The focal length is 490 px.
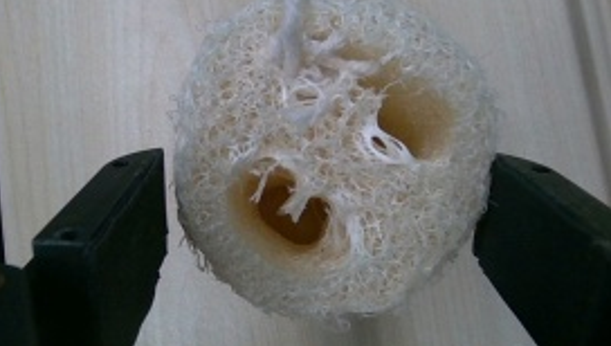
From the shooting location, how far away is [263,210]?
8.0 cm

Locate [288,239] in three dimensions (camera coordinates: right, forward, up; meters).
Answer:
(-0.003, 0.081, -0.011)

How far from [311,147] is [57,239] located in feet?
0.13

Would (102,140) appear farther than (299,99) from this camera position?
Yes

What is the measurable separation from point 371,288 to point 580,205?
1.33 inches

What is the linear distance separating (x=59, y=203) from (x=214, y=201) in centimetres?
12.1

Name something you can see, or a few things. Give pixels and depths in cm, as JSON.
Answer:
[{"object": "loofah sponge", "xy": [326, 153], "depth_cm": 7.5}]

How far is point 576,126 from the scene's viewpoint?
0.17 meters

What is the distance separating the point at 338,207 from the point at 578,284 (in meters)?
0.04

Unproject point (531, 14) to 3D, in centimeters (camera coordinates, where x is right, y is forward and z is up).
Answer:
(7.6, 16.7, 5.4)

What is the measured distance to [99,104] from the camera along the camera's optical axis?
172 millimetres

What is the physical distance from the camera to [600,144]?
16.5cm

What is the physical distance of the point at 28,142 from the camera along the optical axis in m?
0.17

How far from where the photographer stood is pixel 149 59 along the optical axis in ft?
0.56

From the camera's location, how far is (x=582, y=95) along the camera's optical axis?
0.544 feet

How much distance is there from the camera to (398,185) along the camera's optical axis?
0.251ft

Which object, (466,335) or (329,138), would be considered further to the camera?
(466,335)

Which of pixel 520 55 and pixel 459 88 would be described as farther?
pixel 520 55
